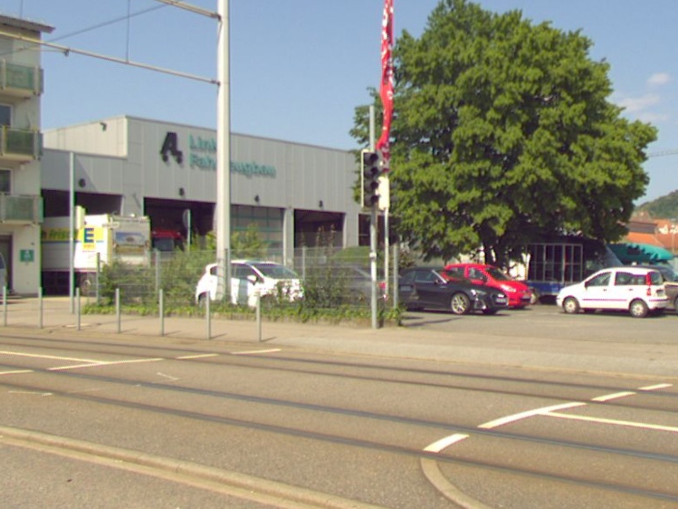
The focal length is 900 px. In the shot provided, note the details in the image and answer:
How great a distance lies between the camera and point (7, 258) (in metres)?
40.0

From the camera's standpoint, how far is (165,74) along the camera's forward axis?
20618 millimetres

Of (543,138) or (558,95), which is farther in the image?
(558,95)

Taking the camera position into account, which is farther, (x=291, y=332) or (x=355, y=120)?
(x=355, y=120)

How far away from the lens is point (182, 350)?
52.3 feet

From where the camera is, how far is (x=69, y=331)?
2084 cm

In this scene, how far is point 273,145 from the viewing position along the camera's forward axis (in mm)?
52387

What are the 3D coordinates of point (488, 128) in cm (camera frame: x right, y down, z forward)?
(557, -454, 3318)

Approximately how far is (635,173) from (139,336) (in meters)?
22.2

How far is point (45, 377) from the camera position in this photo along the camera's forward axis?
38.3 feet

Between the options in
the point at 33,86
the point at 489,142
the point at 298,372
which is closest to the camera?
the point at 298,372

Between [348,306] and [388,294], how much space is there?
58.6 inches

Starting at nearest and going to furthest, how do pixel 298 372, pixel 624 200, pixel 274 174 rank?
pixel 298 372
pixel 624 200
pixel 274 174

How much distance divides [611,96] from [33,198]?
25.2 meters

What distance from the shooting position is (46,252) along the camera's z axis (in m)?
43.1

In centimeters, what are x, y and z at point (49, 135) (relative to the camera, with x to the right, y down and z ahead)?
(-1556, -626, 4925)

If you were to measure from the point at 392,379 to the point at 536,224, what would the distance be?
24.5 m

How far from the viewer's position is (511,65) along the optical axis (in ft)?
110

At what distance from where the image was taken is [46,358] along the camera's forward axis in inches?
564

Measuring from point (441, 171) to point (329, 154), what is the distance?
2202 cm

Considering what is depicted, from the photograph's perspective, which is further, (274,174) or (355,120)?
(274,174)

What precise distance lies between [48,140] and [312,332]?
1393 inches

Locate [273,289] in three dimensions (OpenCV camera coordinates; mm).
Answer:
(-1566, 824, 22037)
